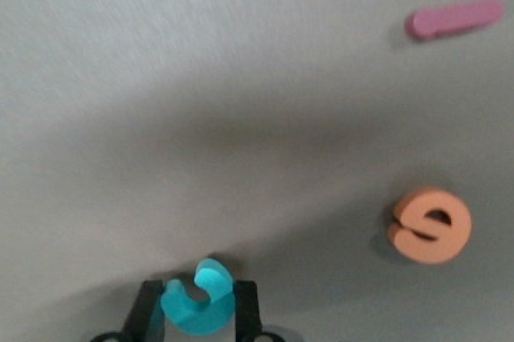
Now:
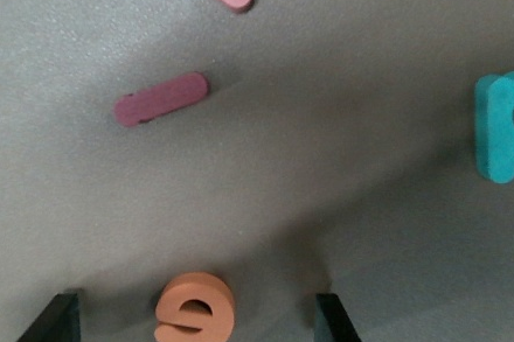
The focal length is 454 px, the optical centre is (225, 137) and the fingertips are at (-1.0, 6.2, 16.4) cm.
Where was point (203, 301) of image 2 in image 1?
[446, 212]
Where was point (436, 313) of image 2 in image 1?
out of view
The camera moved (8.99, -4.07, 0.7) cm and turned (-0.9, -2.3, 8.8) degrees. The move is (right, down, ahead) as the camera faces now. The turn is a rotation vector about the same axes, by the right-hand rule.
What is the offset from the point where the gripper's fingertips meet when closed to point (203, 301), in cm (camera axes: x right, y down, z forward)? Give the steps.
Same point in image 1: (446, 212)
Lens distortion: small
Without the rotation = (446, 212) rotated by (0.9, 2.3, -8.8) degrees = (477, 169)
Disparity in x = 477 - 203 = 274 px
Pixels from centre = 477 - 225 = 252 px
Depth = (focal length × move right - pixels from centre × move ahead) / disparity = (454 × 8.99 - 252 × 0.7) / 274 = (4081.46 - 176.4) / 274 = 3905.06 / 274 = 14.3 cm
Right of the camera = (x - centre x) × depth / focal length = (203 - 225) × 14.3 / 454 = -0.7 cm
Down from the camera = (y - centre y) × depth / focal length = (301 - 137) × 14.3 / 454 = 5.2 cm
Offset = (right, down, depth) - fingertips = (-0.7, 5.2, 14.3) - (-1.0, 6.2, 16.4) = (0.3, -1.0, -2.1) cm
Between the fingers? maybe
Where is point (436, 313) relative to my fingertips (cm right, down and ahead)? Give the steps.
Same point in image 1: out of view, so can't triangulate
Estimated depth ≈ 14.8 cm
Right of the camera = (x - centre x) × depth / focal length = (436 - 225) × 14.8 / 454 = 6.9 cm
Down from the camera = (y - centre y) × depth / focal length = (313 - 137) × 14.8 / 454 = 5.7 cm
Offset = (right, down, depth) - fingertips = (6.9, 5.7, 14.8) - (-1.0, 6.2, 16.4) = (7.9, -0.5, -1.6) cm
Between the fingers? no
